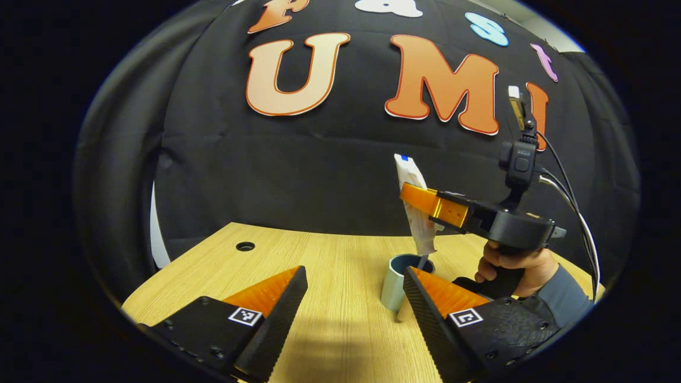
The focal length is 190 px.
Prompt: I'd like the distance from the camera to the cup at 395,281. Measure in millimetres. No need to be exact. Format: JSON
Response: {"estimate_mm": 266}

Prompt: How far does the camera sit from the spot at 336,137 (millimetres)? No need to be exact. Format: JSON
Response: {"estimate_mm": 500}

Prompt: Please report the distance between the lens and the spot at 245,245. Measure in millimetres. No need to be exact. Format: JSON
Response: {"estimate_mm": 478}

